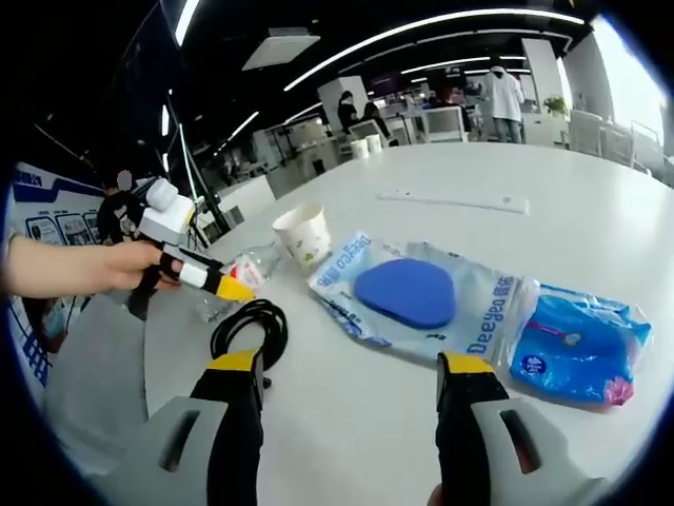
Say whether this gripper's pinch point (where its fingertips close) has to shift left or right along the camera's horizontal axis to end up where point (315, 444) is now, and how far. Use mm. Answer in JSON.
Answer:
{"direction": "left", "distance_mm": 35}

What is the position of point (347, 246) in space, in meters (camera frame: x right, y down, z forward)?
(-0.001, -0.013, 0.276)

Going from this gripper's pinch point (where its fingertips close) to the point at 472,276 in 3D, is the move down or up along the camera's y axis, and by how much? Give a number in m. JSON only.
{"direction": "up", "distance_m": 0.036}

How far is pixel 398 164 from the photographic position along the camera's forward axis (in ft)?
2.12

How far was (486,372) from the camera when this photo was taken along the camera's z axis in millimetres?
72

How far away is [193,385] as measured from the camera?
185 millimetres

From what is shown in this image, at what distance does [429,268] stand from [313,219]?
0.447 ft

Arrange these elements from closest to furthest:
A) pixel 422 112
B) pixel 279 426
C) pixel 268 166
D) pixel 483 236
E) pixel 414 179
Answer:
pixel 279 426 < pixel 483 236 < pixel 414 179 < pixel 422 112 < pixel 268 166

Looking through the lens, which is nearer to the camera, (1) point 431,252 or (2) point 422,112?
(1) point 431,252

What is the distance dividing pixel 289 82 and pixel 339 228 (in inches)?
204.56

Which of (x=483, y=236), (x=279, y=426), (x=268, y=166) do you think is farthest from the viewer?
(x=268, y=166)

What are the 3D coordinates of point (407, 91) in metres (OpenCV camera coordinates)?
(0.896, -2.501, 2.591)

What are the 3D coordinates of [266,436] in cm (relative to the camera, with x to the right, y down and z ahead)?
(-6.6, 14.7, 12.8)

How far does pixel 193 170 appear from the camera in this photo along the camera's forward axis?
597mm

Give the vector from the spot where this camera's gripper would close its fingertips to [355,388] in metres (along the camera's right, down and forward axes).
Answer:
(-0.005, 0.048, 0.025)

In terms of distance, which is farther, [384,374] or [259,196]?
[259,196]

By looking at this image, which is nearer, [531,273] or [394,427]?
[394,427]

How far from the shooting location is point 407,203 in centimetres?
39.1

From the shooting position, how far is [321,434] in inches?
4.90

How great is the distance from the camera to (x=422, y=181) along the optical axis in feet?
1.51

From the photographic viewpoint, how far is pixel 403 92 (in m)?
2.60

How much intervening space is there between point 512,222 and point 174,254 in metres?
0.44

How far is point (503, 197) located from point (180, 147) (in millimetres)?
817

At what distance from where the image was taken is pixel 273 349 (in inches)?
7.76

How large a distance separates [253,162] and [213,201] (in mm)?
4583

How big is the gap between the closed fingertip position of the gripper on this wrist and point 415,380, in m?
0.06

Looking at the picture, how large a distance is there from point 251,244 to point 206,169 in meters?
4.84
